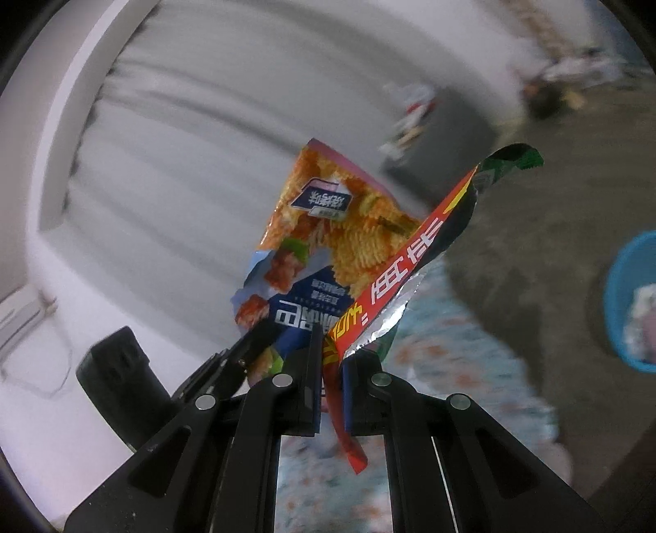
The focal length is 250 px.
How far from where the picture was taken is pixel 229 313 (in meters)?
1.44

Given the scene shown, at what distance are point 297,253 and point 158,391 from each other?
15.7cm

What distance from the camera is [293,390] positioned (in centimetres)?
7.5

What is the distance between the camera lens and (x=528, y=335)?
0.58 meters

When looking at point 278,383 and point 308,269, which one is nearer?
point 278,383

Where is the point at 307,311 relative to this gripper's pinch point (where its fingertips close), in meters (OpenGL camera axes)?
(-0.021, 0.006, -0.057)

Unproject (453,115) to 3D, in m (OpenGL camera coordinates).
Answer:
(0.591, 0.775, -0.993)

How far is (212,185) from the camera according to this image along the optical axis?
3.876 feet

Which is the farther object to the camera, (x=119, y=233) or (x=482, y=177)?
(x=119, y=233)

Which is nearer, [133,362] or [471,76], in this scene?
[133,362]

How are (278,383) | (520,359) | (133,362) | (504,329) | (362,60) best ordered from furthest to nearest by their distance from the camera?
(362,60), (504,329), (520,359), (133,362), (278,383)

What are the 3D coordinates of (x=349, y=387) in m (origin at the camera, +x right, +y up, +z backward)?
(0.005, -0.039, -0.078)

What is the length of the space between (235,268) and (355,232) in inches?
51.38

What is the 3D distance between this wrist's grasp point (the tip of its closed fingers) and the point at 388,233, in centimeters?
9.8

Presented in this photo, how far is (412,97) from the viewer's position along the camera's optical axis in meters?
1.14

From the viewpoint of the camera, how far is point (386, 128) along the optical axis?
1280 mm

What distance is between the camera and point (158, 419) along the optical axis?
4.65 inches

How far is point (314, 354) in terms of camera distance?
3.59 inches

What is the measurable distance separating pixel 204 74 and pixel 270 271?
1.48 m

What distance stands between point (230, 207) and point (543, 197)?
4.778 ft

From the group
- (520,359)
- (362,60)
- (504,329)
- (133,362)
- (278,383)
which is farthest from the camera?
(362,60)

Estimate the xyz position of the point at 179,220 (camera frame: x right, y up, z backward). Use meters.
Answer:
(-0.869, 0.279, -1.216)

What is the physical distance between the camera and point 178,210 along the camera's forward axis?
3.920ft

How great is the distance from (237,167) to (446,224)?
1311 mm

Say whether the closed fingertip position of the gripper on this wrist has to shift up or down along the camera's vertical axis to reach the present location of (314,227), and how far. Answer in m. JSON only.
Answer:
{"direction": "up", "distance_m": 0.068}

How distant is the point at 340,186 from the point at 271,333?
119 millimetres

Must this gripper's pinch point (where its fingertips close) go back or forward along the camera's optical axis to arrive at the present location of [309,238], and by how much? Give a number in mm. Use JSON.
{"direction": "forward", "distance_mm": 55}
